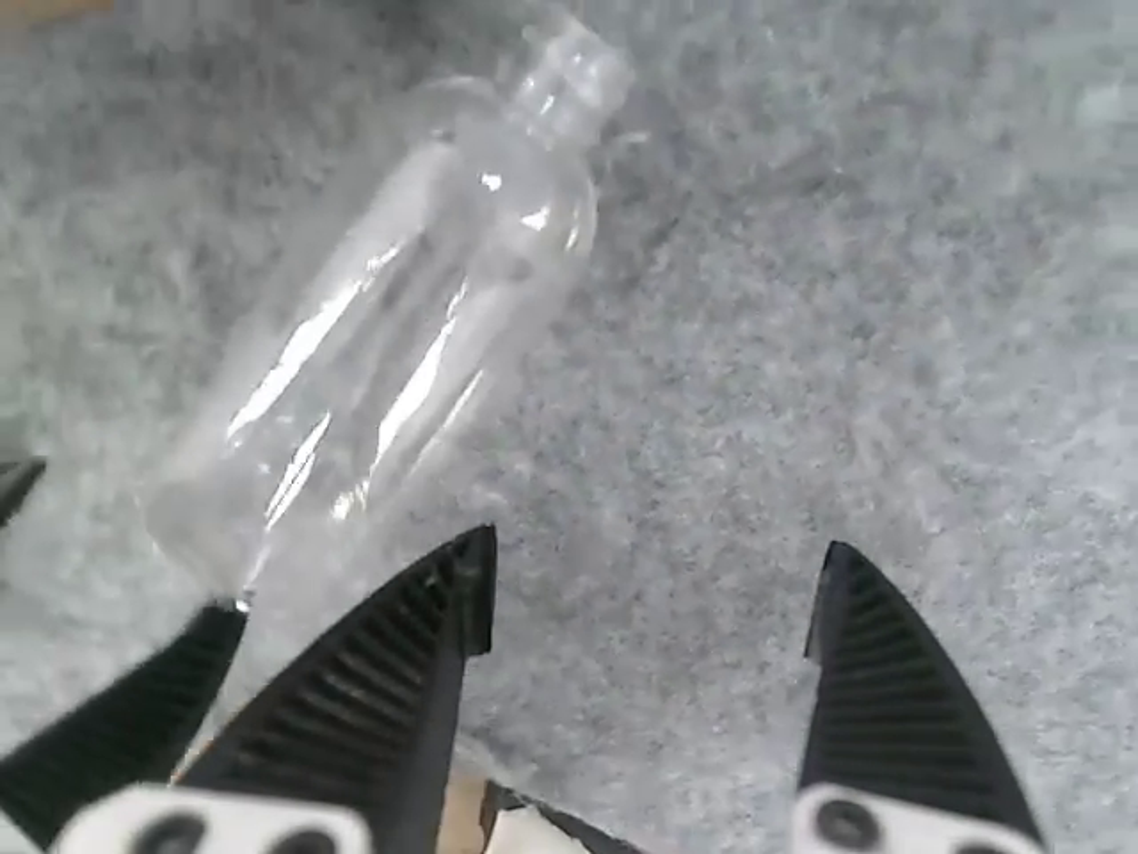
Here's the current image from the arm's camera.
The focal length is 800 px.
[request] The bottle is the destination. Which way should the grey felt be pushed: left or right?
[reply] left
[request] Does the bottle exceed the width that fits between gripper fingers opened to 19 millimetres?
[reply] Yep.
